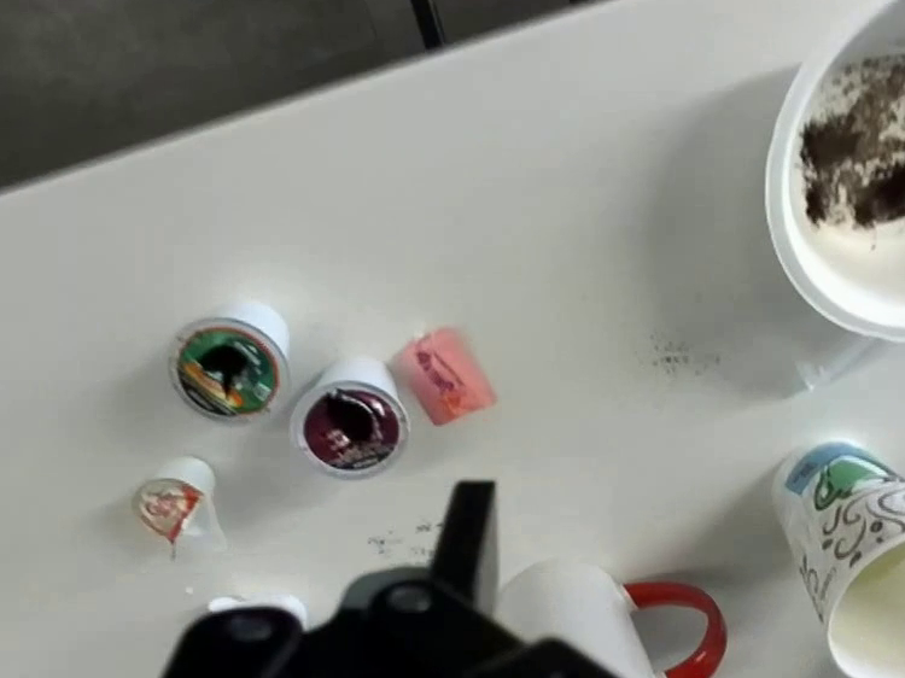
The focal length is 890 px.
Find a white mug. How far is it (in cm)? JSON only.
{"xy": [562, 601], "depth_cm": 45.4}
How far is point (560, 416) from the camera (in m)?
0.445
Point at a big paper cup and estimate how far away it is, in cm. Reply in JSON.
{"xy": [879, 541], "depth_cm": 38.0}
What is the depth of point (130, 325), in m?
0.400
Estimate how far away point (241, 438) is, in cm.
42.9
